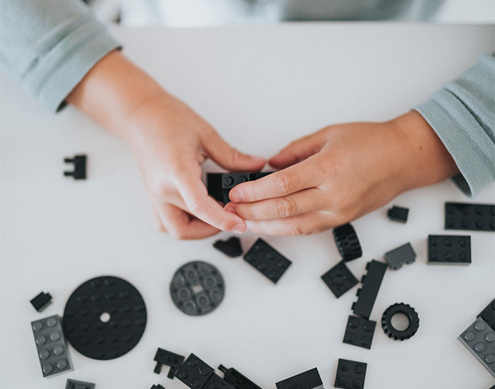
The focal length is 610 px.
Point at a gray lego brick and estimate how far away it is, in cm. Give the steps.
Position in the image: (51, 346)
Opposite edges: (44, 318), (57, 373)
Apparent size = √((57 - 44)² + (373 - 318)²) = 57 px
Actual size ≈ 3.1 cm
Depth = focal length × actual size / apparent size = 610 × 3.1 / 57 = 33.2 cm
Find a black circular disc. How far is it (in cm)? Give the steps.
Position in the image: (105, 317)
Opposite edges: (73, 347), (135, 288)
Apparent size = √((135 - 73)² + (347 - 288)²) = 86 px
Actual size ≈ 4.8 cm
Depth = focal length × actual size / apparent size = 610 × 4.8 / 86 = 34.0 cm
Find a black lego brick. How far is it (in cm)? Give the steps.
Position in the image: (369, 288)
Opposite edges: (360, 315), (378, 262)
Apparent size = √((378 - 360)² + (315 - 262)²) = 56 px
Actual size ≈ 3.2 cm
Depth = focal length × actual size / apparent size = 610 × 3.2 / 56 = 34.9 cm
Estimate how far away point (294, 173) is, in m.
0.336
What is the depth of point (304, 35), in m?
0.411
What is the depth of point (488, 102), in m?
0.348
